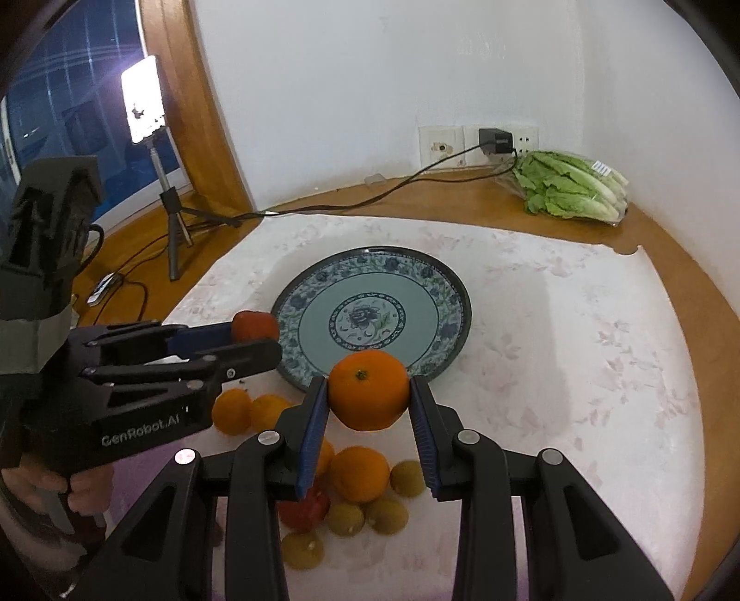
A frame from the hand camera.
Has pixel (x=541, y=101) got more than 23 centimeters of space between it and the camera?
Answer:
Yes
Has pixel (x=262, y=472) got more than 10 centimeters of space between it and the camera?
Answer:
No
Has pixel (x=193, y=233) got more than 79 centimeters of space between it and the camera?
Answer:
No
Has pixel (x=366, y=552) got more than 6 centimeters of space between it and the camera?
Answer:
Yes
